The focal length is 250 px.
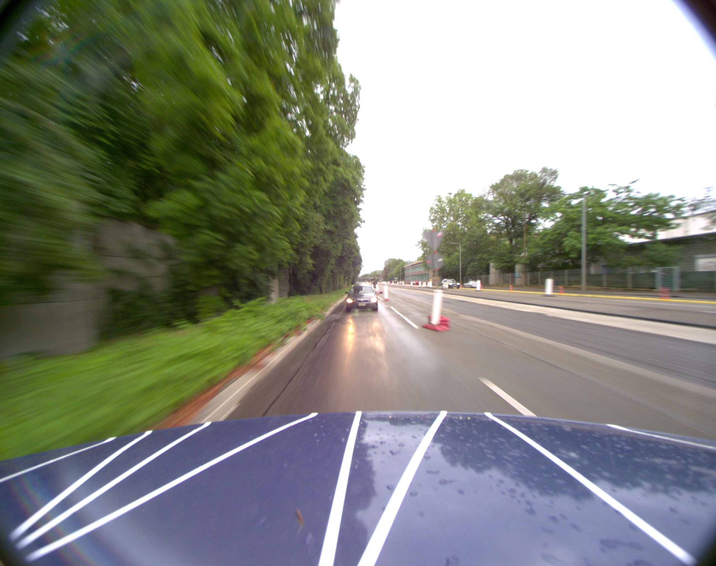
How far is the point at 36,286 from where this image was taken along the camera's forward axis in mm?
5008

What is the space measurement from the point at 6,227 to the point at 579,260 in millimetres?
43838

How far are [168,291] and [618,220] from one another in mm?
38508

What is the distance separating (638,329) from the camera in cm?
775

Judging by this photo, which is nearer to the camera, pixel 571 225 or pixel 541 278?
pixel 571 225

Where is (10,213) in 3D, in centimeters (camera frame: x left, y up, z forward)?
(533, 111, 385)

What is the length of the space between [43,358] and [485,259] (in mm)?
62345

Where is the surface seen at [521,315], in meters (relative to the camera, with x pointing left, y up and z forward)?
(-7.34, -1.34, 11.39)

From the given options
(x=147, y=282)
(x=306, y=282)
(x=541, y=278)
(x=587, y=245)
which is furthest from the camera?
(x=541, y=278)

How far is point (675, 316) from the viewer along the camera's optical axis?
874 centimetres

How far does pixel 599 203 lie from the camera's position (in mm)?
27919

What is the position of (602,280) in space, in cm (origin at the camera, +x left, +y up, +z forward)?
(-2725, 55, 2815)

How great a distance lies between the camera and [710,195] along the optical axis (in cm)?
1696

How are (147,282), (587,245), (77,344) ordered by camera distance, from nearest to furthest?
(77,344) → (147,282) → (587,245)

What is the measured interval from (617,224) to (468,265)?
31590 millimetres

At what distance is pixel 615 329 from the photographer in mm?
7988

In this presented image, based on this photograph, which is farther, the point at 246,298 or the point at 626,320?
the point at 246,298

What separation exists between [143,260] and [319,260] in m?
18.2

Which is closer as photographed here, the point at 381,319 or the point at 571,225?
the point at 381,319

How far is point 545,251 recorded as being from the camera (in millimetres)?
35022

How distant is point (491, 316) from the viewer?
38.0ft

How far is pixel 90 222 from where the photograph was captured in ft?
17.5

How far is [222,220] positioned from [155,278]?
599cm
